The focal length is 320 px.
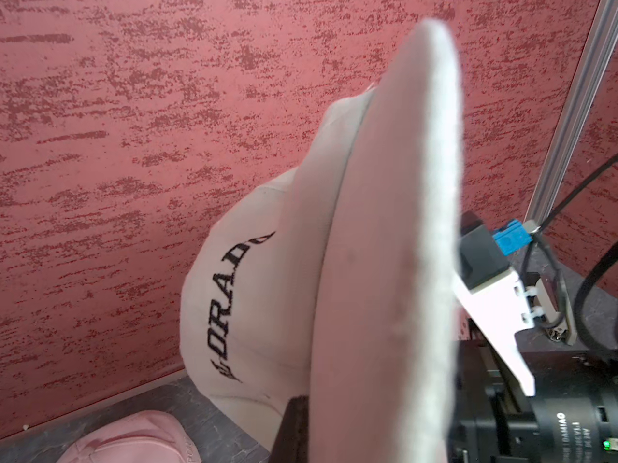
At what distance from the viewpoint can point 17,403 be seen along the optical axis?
1.613ft

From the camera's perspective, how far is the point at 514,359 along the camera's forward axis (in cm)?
18.2

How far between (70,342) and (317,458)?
0.546 meters

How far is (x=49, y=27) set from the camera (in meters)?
0.302

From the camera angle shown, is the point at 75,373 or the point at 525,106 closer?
the point at 75,373

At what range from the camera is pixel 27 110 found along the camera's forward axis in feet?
1.071

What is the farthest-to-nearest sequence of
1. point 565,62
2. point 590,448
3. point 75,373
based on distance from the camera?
1. point 565,62
2. point 75,373
3. point 590,448

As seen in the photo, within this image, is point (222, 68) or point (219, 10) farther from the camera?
point (222, 68)

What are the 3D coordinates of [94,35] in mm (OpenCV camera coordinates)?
(-207, -179, 317)

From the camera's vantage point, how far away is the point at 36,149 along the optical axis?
0.346 m

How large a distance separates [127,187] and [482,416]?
41.1 cm

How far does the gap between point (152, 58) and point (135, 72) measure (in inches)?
0.91

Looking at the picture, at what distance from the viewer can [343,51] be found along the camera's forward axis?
0.419 m

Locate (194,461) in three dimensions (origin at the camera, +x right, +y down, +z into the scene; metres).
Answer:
(-0.148, 0.278, 0.426)

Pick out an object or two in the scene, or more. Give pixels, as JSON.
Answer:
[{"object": "lettered crown", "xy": [256, 290]}]

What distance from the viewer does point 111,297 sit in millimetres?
465

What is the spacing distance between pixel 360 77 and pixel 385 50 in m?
0.047

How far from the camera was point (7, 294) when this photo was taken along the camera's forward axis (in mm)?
408
